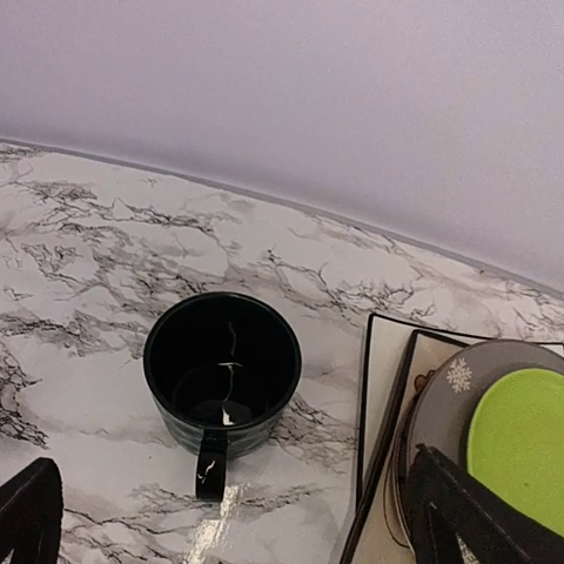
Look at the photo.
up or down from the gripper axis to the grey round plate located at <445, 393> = down
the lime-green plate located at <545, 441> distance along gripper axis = 0.077m
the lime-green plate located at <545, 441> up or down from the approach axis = down
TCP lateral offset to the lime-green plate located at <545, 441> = 0.225m to the right
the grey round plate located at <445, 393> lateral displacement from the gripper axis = 0.148m to the right
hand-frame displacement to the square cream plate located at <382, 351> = 0.120m to the right, then 0.094m down, then 0.181m forward
